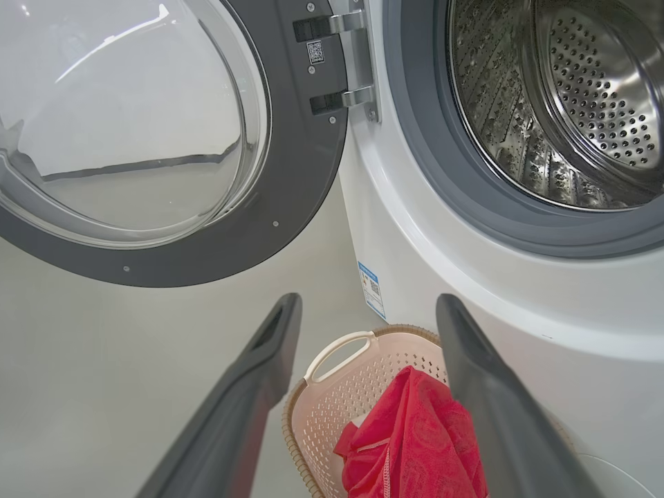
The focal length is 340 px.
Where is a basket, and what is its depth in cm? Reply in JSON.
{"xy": [332, 398], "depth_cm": 42.8}
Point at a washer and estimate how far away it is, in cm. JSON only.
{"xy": [562, 147], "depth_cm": 50.9}
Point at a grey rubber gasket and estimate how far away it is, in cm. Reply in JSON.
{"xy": [550, 230], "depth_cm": 26.7}
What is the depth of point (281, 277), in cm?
78.0
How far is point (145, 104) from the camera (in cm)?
30.6
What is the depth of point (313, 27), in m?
0.325
